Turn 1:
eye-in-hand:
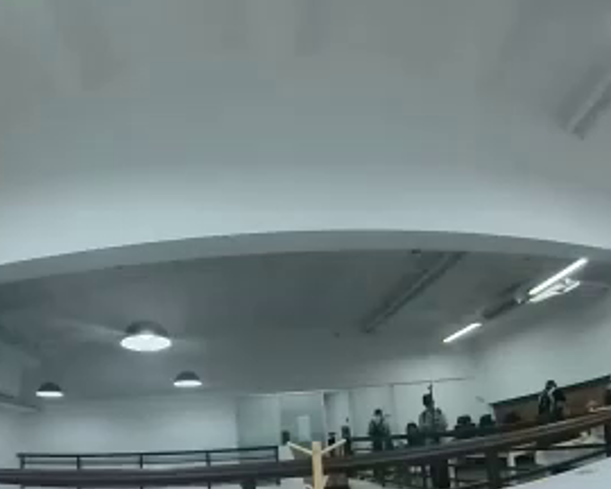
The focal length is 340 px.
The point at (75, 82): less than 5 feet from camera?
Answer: no
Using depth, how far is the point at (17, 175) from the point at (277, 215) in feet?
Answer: 6
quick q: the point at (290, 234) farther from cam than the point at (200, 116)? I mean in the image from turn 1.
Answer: no
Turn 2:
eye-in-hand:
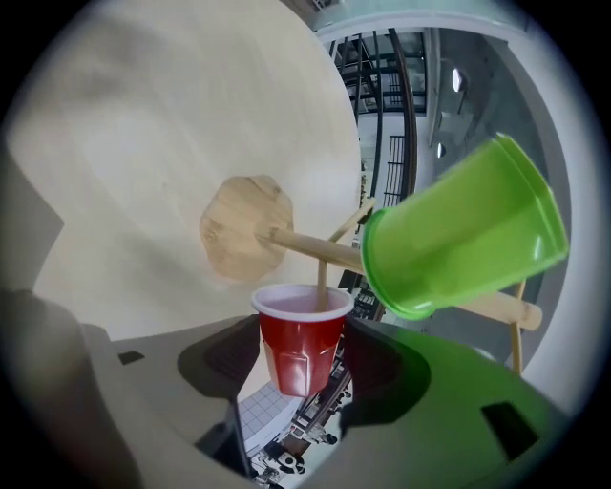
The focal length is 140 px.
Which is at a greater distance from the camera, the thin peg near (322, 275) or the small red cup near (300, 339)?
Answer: thin peg
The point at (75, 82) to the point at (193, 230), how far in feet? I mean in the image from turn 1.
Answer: 5
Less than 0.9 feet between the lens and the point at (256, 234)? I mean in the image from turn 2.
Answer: yes
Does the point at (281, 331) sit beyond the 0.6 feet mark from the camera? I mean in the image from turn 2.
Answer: no
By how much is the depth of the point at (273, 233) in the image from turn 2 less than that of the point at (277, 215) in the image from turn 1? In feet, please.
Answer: 6
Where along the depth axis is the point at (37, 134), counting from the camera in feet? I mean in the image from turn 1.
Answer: 7
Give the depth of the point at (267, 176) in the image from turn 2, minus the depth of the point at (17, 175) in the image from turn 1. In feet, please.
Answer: -5
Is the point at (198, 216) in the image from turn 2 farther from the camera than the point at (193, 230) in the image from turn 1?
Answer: no
